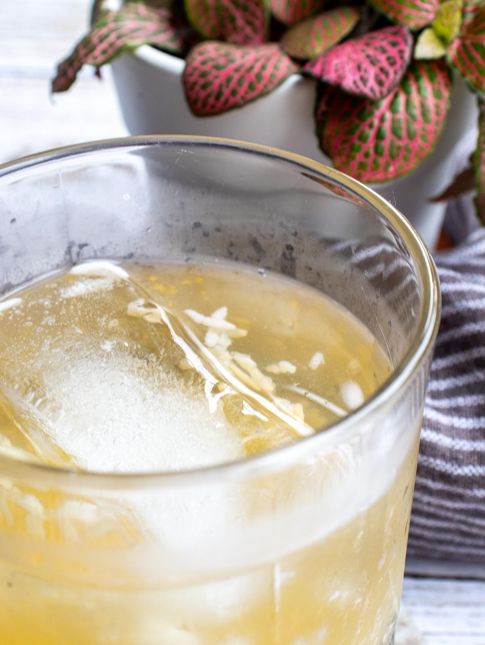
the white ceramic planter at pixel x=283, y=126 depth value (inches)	13
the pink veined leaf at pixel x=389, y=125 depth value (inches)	13
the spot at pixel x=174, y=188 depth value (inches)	10
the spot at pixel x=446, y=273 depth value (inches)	12
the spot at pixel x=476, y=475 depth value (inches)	11
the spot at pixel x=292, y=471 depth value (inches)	7
